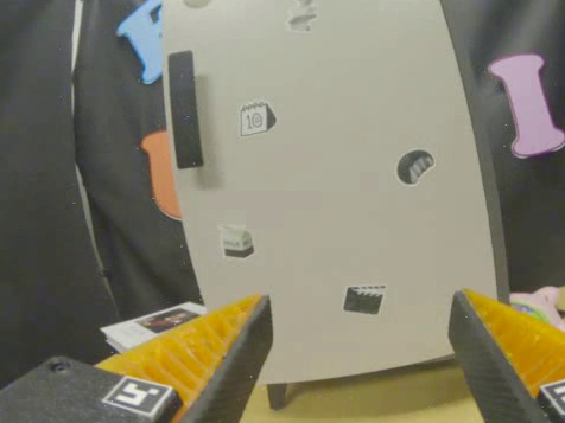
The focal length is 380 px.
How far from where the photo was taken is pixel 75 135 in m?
1.11

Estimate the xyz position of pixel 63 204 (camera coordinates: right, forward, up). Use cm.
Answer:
(-69.5, 106.3, -0.9)

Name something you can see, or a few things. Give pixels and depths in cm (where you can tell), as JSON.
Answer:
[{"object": "shoe cabinet", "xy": [329, 132], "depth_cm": 41.8}, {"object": "dark handle", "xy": [185, 109]}]

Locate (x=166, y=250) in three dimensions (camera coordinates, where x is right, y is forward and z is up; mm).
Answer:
(-348, 1110, -143)

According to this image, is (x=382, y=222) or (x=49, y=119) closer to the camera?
(x=382, y=222)

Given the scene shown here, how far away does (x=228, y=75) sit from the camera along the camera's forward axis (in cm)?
42.9

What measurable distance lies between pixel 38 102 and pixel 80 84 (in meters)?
0.17

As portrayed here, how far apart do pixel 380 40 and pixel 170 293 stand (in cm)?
102.8

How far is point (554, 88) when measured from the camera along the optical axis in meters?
0.80

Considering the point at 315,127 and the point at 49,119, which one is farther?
the point at 49,119

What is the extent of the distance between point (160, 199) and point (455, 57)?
91.9 centimetres

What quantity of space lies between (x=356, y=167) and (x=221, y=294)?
24.1 centimetres

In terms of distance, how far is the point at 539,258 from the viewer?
3.078ft

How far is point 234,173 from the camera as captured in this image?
443mm

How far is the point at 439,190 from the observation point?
0.40m

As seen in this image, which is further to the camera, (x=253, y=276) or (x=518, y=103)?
(x=518, y=103)

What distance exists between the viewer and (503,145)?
3.004 ft

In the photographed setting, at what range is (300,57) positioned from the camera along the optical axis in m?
0.41
